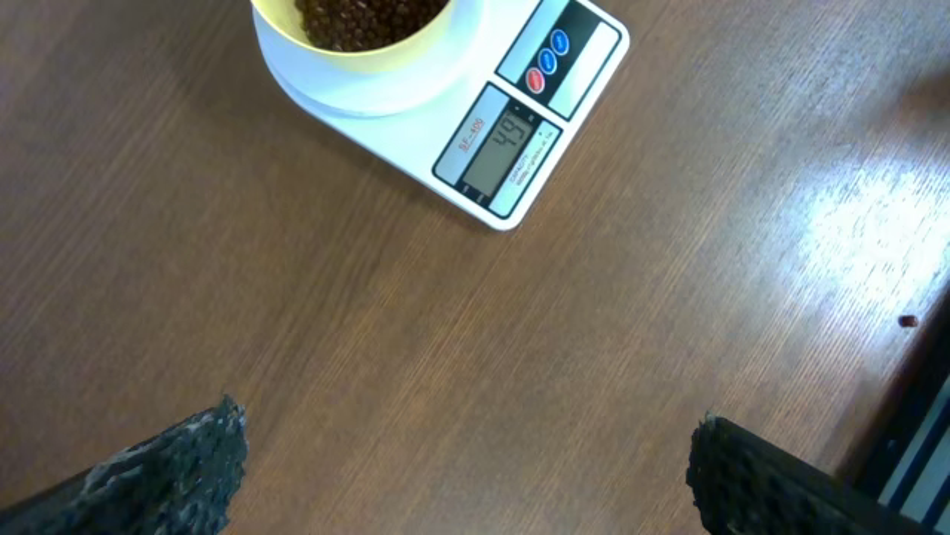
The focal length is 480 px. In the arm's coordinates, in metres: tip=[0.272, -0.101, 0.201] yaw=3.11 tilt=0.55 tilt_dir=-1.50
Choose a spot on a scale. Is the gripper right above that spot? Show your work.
Scale: at (469, 118)
Going straight down, the gripper lands at: (494, 353)
Gap right in the picture ≈ -0.016 m
Gap up in the picture ≈ 0.143 m
Picture right, in the arm's axes = (cos(yaw), sin(yaw)) = (cos(3.11), sin(3.11)) = (-1.000, 0.032)
Picture up, in the arm's axes = (-sin(yaw), cos(yaw)) = (-0.032, -1.000)
Move = gap right × picture right + gap up × picture up = -0.016 × (-1.000, 0.032) + 0.143 × (-0.032, -1.000) = (0.011, -0.144) m
New position = tip + move = (0.272, -0.101) + (0.011, -0.144) = (0.283, -0.245) m
Length of the move = √(0.011² + (-0.144)²) = 0.144 m
Lined up (within 0.02 m)? 0.144 ≥ 0.02, so no
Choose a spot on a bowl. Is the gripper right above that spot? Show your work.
Bowl: at (380, 60)
Going straight down, the gripper lands at: (494, 353)
Gap right in the picture ≈ -0.058 m
Gap up in the picture ≈ 0.154 m
Picture right, in the arm's axes = (cos(yaw), sin(yaw)) = (cos(3.11), sin(3.11)) = (-1.000, 0.032)
Picture up, in the arm's axes = (-sin(yaw), cos(yaw)) = (-0.032, -1.000)
Move = gap right × picture right + gap up × picture up = -0.058 × (-1.000, 0.032) + 0.154 × (-0.032, -1.000) = (0.053, -0.156) m
New position = tip + move = (0.272, -0.101) + (0.053, -0.156) = (0.325, -0.257) m
Length of the move = √(0.053² + (-0.156)²) = 0.165 m
Lined up (within 0.02 m)? 0.165 ≥ 0.02, so no
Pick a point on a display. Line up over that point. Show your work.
Display: at (512, 131)
Going straight down, the gripper lands at: (494, 353)
Gap right in the picture ≈ 0.011 m
Gap up in the picture ≈ 0.135 m
Picture right, in the arm's axes = (cos(yaw), sin(yaw)) = (cos(3.11), sin(3.11)) = (-1.000, 0.032)
Picture up, in the arm's axes = (-sin(yaw), cos(yaw)) = (-0.032, -1.000)
Move = gap right × picture right + gap up × picture up = 0.011 × (-1.000, 0.032) + 0.135 × (-0.032, -1.000) = (-0.015, -0.135) m
New position = tip + move = (0.272, -0.101) + (-0.015, -0.135) = (0.257, -0.236) m
Length of the move = √((-0.015)² + (-0.135)²) = 0.136 m
Lined up before moving (within 0.02 m)? 0.136 ≥ 0.02, so no
